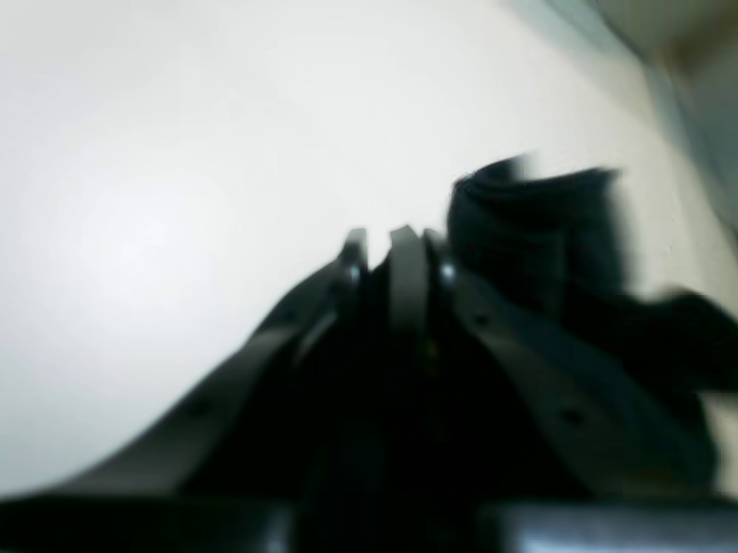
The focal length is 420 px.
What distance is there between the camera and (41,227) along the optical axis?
0.489 feet

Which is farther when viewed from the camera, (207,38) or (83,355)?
(207,38)

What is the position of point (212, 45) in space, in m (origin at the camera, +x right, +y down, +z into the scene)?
(-0.077, -0.115, 0.210)

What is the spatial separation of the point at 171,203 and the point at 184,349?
0.060 metres

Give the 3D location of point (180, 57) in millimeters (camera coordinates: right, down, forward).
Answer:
(-88, -102, 199)

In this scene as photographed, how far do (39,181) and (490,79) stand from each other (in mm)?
313

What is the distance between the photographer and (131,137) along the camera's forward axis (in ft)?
0.575

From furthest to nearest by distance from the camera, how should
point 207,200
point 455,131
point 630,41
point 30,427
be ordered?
point 630,41, point 455,131, point 207,200, point 30,427

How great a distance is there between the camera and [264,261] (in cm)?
18.6

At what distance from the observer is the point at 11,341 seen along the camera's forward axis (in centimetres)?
13.5

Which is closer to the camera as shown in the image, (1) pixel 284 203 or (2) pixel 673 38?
(1) pixel 284 203

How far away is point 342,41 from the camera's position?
0.261 metres

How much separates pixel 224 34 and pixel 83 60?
69 mm

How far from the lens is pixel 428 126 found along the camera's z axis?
276 millimetres

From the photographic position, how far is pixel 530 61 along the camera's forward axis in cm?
39.0

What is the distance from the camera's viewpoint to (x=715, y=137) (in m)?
0.586

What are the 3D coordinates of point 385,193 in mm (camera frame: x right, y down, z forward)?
(10, -46, 236)

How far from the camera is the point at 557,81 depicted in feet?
1.340

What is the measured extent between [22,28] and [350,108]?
147 mm

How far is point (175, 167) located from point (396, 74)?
6.47 inches

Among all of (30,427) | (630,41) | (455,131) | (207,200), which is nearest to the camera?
(30,427)

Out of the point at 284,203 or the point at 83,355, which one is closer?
the point at 83,355

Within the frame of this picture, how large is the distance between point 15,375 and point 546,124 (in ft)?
1.291
